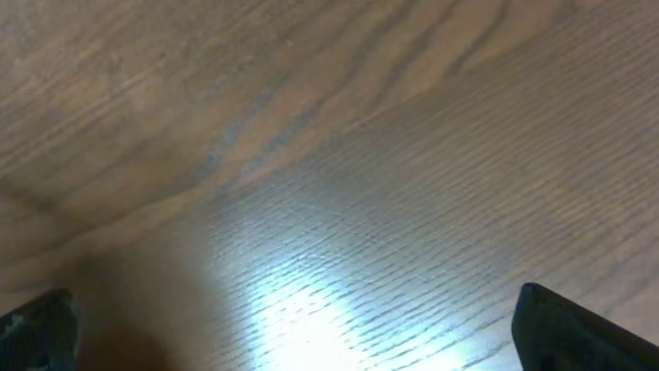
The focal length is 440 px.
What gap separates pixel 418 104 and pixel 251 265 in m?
0.140

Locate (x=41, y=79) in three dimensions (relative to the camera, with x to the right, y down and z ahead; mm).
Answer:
(-179, -66, 256)

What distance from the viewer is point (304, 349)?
288mm

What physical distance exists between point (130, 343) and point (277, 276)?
4.39 inches

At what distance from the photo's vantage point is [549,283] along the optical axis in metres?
0.277

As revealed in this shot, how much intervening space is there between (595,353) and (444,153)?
0.193 m

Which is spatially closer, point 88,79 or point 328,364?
point 88,79

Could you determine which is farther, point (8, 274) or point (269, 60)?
point (8, 274)

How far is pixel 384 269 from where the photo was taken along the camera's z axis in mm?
277

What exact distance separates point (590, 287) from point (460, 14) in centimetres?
17.7

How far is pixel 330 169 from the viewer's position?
26.5 centimetres

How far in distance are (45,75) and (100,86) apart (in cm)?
3.6

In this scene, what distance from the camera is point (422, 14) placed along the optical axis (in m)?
0.248

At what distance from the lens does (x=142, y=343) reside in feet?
0.949

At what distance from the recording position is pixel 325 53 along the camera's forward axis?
252 millimetres

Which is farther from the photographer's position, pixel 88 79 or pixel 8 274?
pixel 8 274

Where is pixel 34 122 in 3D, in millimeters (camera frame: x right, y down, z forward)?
(-186, -40, 262)

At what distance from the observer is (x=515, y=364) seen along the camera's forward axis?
287mm

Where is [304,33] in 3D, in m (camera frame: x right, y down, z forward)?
(-0.014, -0.088, 0.250)

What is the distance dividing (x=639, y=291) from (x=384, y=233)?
0.152 metres

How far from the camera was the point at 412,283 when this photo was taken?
0.278 meters
